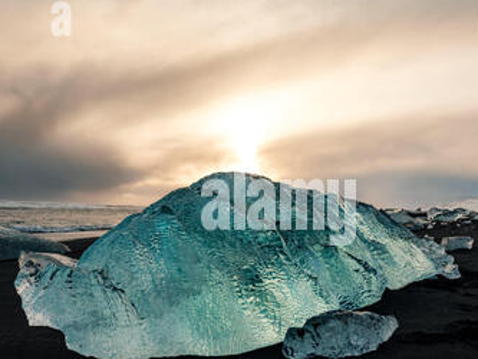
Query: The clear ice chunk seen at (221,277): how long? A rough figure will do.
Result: about 1.7 metres
